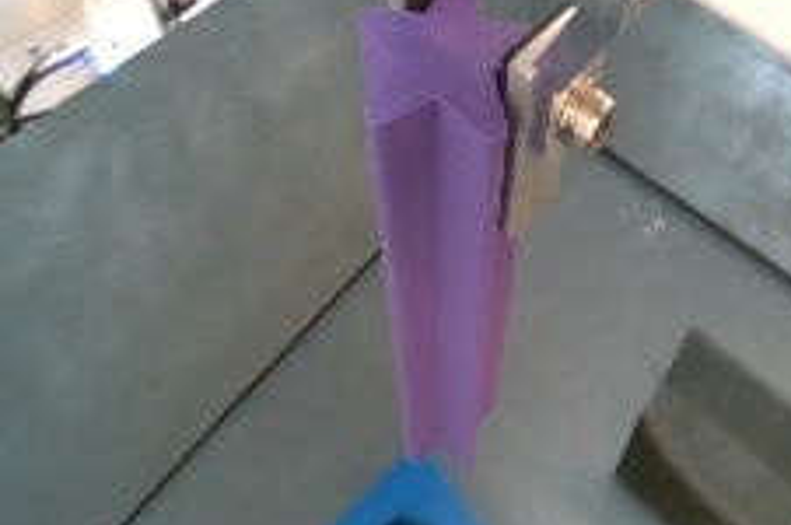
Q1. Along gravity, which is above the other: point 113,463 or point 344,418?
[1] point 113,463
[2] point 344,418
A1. [1]

